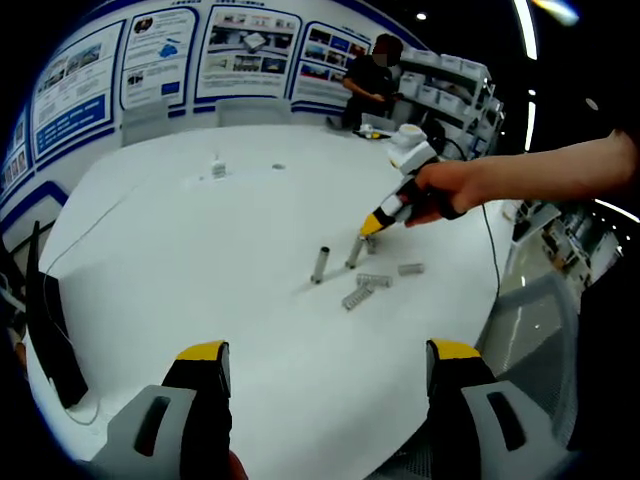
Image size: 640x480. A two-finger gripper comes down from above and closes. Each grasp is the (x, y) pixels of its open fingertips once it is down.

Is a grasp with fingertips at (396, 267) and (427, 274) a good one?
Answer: No

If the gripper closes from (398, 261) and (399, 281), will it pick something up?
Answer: Yes

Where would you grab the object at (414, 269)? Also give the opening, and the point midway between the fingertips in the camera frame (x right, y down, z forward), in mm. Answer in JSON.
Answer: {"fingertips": [[400, 263], [417, 279]], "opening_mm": 40, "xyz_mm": [141, 44, 332]}

